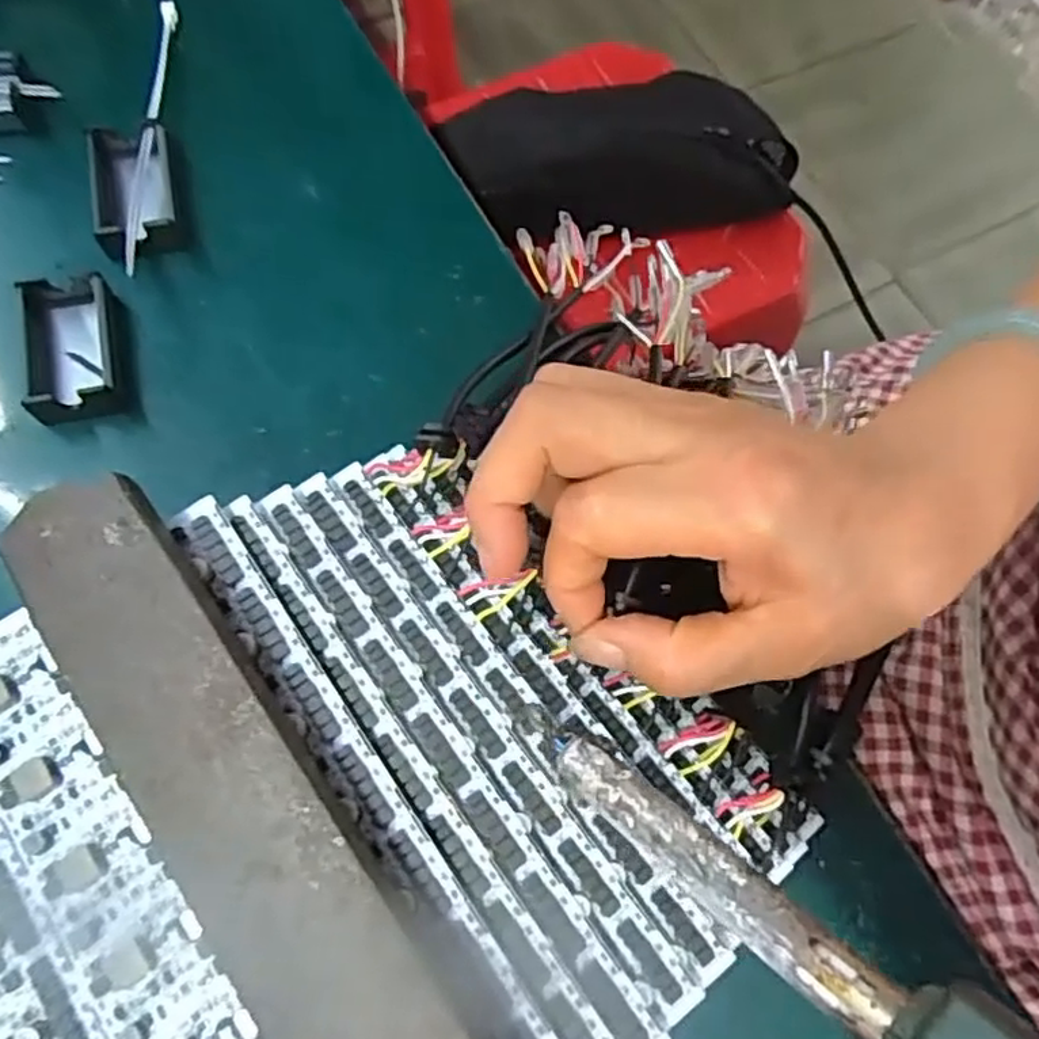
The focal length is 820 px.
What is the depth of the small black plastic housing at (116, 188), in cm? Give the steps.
Edges: (116, 132), (116, 261)
Actual span ≈ 5.1 cm
Apparent span = 261 - 132 = 129 px
Depth = focal length · actual span / apparent span = 820 · 5.1 / 129 = 32.4 cm
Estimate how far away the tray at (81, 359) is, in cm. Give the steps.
Edges: (74, 279), (74, 422)
Actual span ≈ 5.2 cm
Apparent span = 422 - 279 = 143 px
Depth = focal length · actual span / apparent span = 820 · 5.2 / 143 = 29.8 cm
